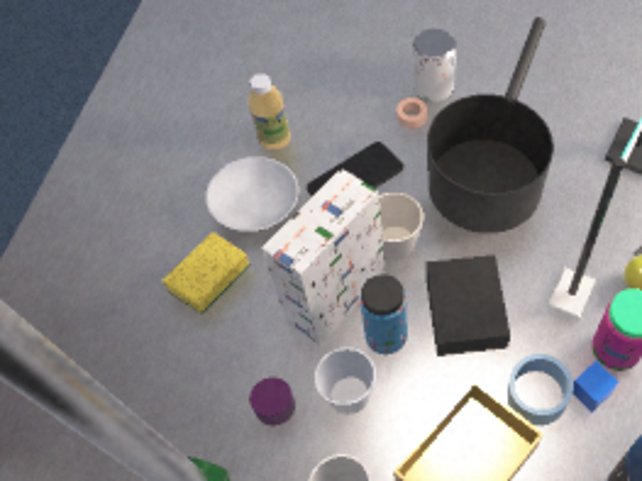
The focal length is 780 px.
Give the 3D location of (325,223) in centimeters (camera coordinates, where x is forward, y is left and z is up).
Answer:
(103.4, -1.0, 2.2)

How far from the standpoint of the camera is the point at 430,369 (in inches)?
45.11

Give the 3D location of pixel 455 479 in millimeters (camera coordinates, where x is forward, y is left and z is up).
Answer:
(1055, -183, -328)

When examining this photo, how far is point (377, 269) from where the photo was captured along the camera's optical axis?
1.205 metres

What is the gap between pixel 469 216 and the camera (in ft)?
4.019

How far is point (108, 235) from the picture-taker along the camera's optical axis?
132.8 centimetres

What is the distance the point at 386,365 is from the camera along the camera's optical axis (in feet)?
3.800

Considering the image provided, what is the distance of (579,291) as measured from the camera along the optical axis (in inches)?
45.92

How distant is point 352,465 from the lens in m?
1.005

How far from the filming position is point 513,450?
106.4 centimetres

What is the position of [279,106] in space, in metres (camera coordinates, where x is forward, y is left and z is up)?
(1.313, 0.059, 0.215)

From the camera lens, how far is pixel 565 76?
4.646 ft
